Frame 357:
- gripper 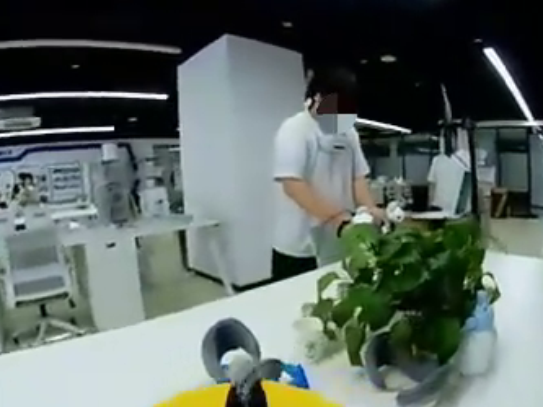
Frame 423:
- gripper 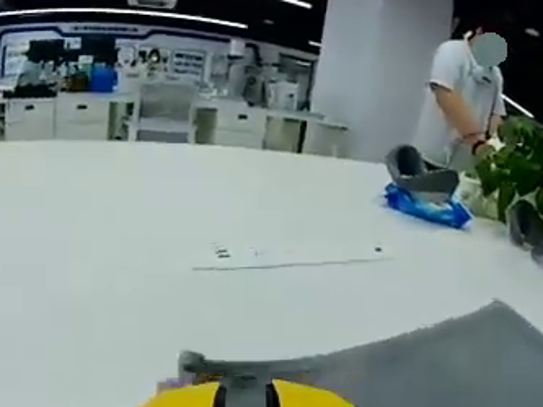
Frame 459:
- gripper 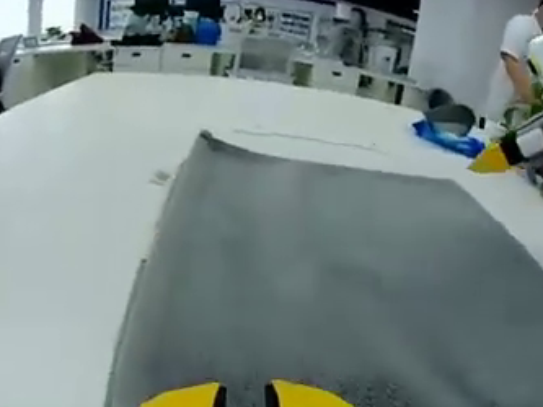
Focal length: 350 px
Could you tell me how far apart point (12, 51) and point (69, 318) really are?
2.08 meters
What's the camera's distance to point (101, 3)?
5.44 meters
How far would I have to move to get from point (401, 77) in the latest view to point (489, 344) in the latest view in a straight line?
3.47 meters
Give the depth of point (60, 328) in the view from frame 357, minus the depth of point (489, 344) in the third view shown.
1.97 meters
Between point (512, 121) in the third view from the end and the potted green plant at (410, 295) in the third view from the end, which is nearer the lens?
the potted green plant at (410, 295) in the third view from the end
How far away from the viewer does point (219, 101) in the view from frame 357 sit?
3.26 meters
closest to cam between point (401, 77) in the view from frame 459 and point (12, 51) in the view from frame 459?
point (12, 51) in the view from frame 459
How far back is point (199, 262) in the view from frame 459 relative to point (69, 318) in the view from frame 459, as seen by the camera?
0.06 meters
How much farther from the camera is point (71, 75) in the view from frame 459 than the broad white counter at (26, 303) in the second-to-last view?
2.45 meters
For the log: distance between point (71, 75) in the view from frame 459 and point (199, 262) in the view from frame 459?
3.27 meters
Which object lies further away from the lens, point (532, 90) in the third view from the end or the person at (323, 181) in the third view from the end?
point (532, 90) in the third view from the end
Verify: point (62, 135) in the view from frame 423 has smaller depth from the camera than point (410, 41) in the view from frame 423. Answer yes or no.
yes
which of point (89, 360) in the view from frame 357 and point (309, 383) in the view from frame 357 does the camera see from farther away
point (89, 360) in the view from frame 357
